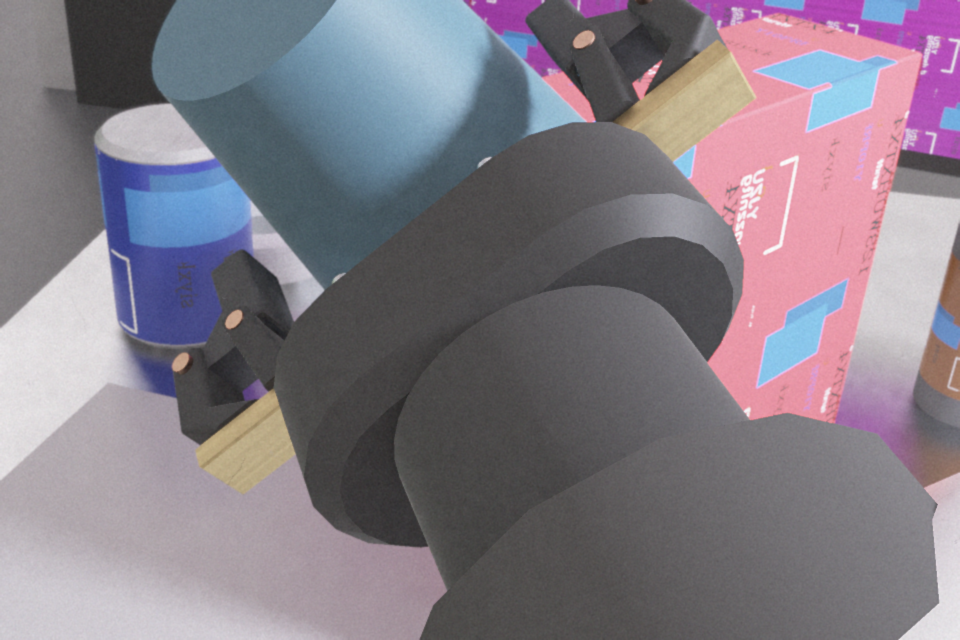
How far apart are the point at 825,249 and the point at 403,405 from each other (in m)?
0.261

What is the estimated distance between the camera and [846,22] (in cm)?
67.0

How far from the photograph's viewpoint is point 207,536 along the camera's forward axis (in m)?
0.495

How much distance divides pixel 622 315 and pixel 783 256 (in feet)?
0.747

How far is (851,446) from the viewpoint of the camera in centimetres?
15.1

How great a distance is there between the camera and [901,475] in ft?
0.497

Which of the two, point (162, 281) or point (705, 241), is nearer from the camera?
point (705, 241)

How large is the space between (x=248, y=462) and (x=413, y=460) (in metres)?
0.063

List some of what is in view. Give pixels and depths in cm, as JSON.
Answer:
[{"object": "can", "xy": [166, 225], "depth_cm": 58.1}]

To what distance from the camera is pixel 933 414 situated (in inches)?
23.51

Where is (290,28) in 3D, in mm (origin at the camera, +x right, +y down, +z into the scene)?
(-36, -56, 227)

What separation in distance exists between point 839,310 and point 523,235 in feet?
0.929

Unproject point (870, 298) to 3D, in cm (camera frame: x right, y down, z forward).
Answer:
(23.1, -1.3, 70.4)

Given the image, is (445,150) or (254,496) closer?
(445,150)

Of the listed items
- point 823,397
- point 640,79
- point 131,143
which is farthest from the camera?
point 131,143

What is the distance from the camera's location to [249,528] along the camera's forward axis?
500mm

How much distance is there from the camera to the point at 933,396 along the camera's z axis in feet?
1.951

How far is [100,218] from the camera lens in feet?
9.137
